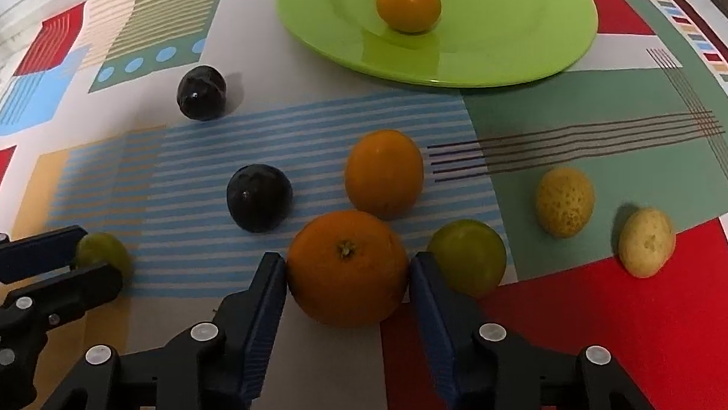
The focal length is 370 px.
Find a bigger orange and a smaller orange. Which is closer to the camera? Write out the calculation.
Bigger orange: at (346, 263), depth ≈ 10.6 cm
Smaller orange: at (383, 168), depth ≈ 13.4 cm
Depths: 10.6 < 13.4
Answer: bigger orange
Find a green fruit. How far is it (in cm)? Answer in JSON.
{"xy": [469, 249], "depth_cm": 11.5}
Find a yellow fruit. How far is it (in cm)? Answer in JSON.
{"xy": [566, 192], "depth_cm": 12.1}
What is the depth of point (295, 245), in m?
0.115
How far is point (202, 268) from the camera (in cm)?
14.6
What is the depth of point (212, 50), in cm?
23.5
